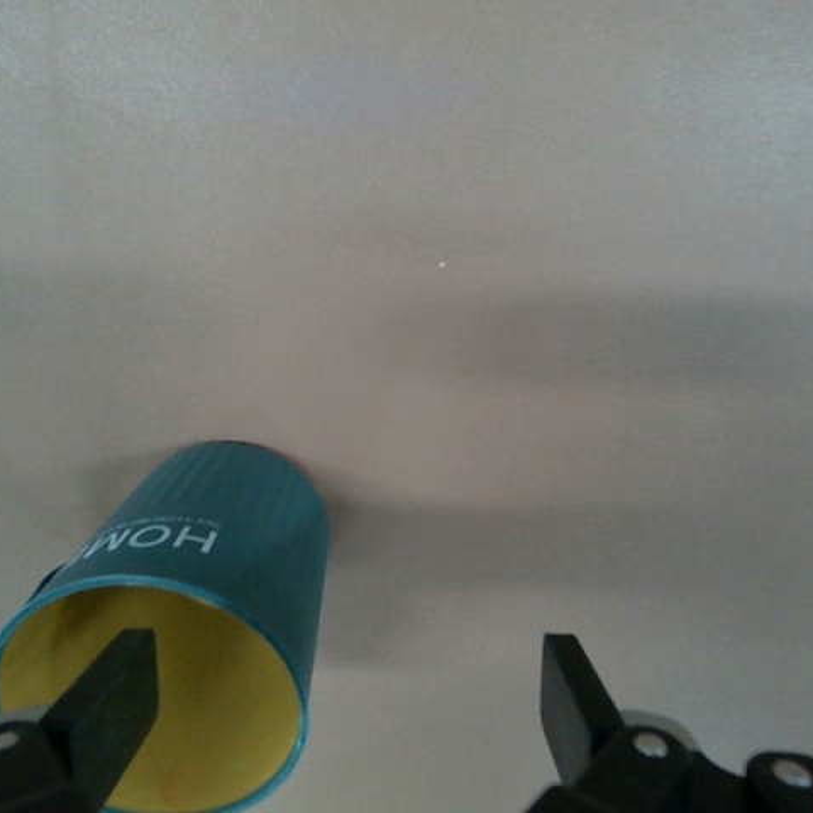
Need to align with the cup located at [199, 549]: what's my horizontal and vertical correction? Roughly is fine.
Answer: 4cm left, 2cm up
0.82cm forward along the gripper axis — would that still leave it short of the cup located at [199, 549]?
Answer: Yes
